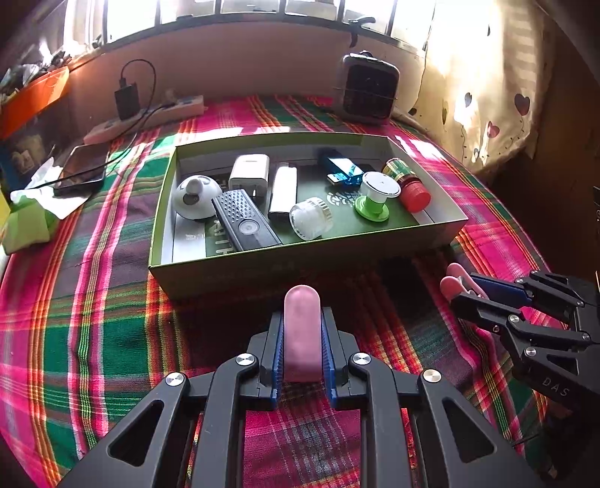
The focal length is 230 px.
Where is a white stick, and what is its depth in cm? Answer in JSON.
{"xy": [283, 193], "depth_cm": 18.5}
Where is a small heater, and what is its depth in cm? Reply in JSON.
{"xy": [368, 90], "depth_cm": 31.9}
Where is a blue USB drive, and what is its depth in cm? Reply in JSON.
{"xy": [343, 169], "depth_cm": 21.3}
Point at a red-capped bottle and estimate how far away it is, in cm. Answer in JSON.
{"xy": [411, 188], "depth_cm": 19.3}
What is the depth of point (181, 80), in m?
0.354
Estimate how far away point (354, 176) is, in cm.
21.0
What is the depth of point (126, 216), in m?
0.170
